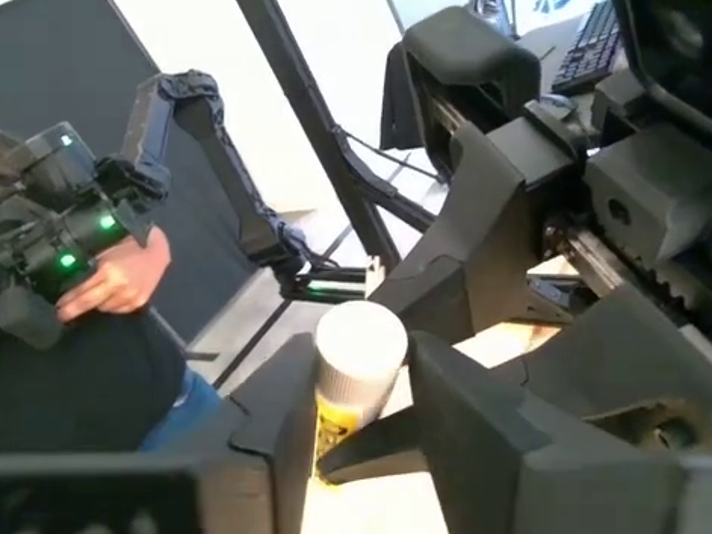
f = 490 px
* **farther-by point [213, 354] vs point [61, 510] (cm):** 246
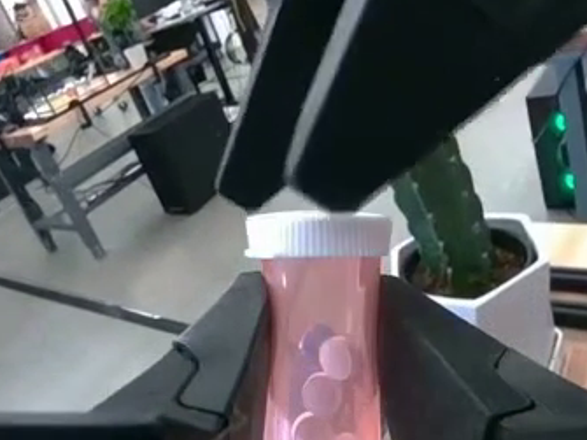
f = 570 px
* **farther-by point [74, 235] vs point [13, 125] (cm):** 53
